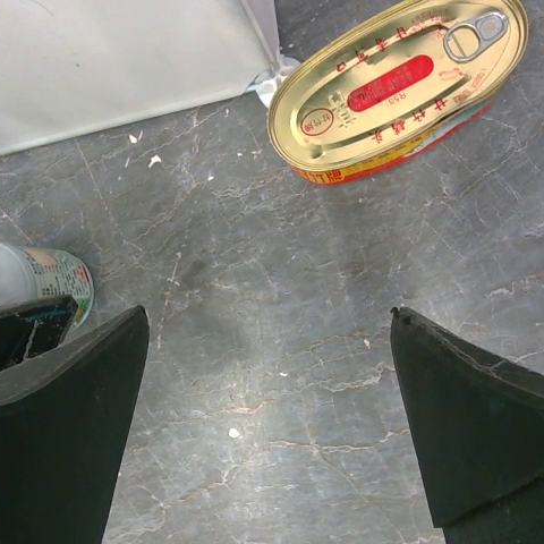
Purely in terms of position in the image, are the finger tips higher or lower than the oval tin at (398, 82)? In the image, the finger tips appear lower than the oval tin at (398, 82).
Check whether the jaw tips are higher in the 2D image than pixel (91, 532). Yes.
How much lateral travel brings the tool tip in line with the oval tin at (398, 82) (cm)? Roughly 7.3 cm right for the oval tin at (398, 82).
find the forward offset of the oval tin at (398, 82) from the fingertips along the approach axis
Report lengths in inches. Approx. 6.2 in.
